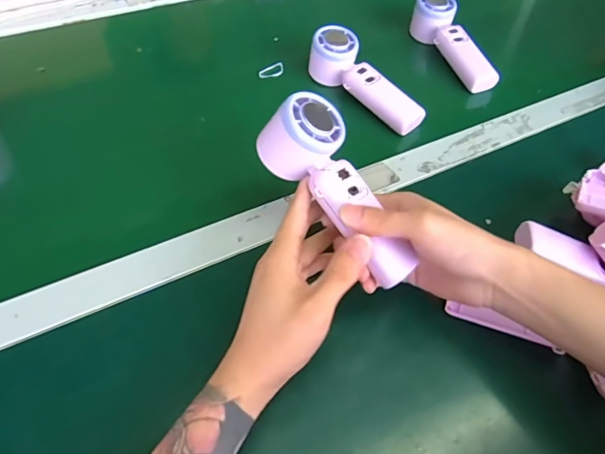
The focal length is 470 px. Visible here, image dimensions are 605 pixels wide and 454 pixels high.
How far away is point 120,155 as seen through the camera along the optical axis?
37.13 inches

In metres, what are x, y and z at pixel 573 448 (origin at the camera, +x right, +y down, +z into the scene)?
(0.215, 0.172, 0.381)

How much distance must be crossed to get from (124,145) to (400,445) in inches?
31.02

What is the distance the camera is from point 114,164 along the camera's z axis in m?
0.945

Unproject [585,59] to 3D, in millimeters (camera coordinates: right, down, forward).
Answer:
(708, -418, 1069)

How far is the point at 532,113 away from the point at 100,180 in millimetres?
792

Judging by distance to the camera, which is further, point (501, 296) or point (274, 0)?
point (274, 0)

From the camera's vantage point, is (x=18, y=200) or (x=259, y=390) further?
(x=18, y=200)

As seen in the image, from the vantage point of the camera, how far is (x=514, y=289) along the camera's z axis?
1.091 ft

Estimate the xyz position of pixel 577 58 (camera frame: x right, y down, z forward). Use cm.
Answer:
(70.0, -42.6, 108.7)

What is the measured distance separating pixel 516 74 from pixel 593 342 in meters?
1.080

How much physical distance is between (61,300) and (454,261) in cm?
32.2

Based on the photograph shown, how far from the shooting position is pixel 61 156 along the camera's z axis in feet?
2.941

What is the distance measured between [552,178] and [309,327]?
34.9 centimetres

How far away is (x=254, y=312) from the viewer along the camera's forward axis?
13.37 inches

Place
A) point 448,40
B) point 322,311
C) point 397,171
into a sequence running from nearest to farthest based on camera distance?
point 322,311 → point 397,171 → point 448,40

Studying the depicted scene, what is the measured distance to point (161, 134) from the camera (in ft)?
3.123

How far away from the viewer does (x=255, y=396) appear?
326 mm

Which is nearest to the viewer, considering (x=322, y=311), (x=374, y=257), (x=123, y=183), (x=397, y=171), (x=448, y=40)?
(x=322, y=311)

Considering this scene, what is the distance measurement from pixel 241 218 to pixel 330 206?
12.7 centimetres

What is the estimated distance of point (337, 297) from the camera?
0.323 meters

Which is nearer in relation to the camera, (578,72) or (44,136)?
(44,136)

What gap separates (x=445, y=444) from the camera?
0.356m
